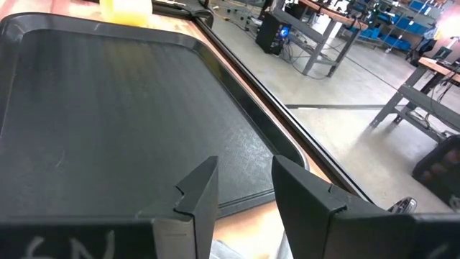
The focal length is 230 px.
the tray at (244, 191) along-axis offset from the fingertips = 13.5 centimetres.
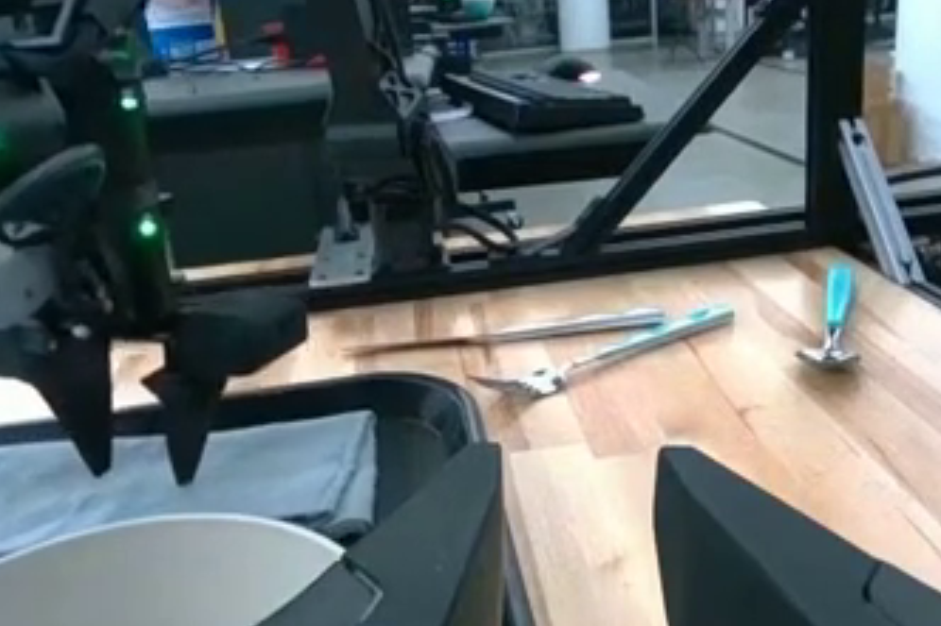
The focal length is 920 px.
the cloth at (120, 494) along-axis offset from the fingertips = 31.7 centimetres.
